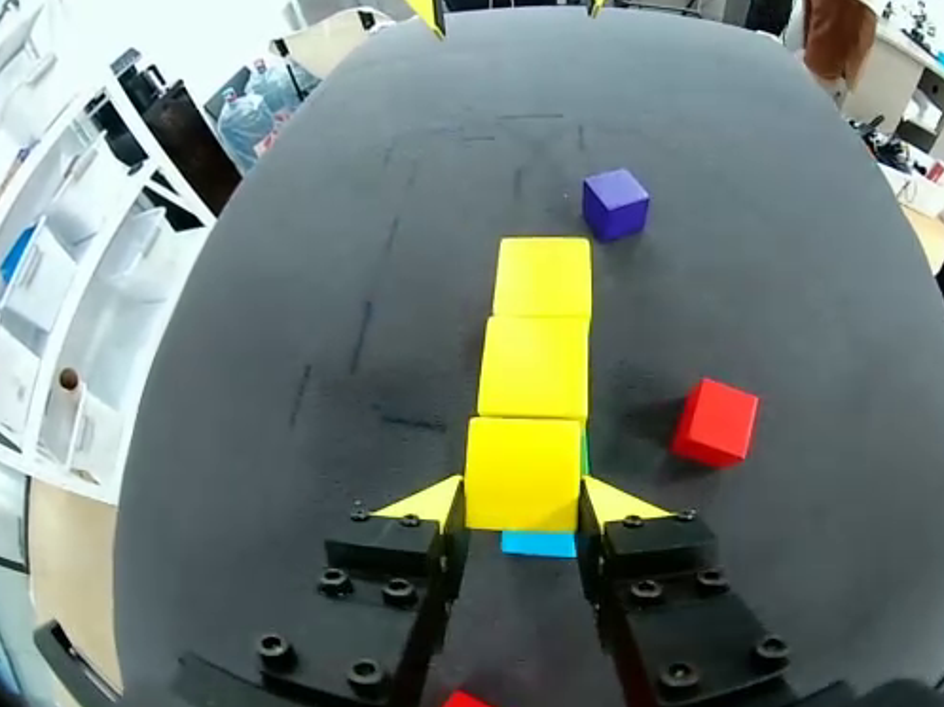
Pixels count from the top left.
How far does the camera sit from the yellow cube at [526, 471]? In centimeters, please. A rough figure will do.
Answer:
10 cm
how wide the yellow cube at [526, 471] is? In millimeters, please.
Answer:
31 mm
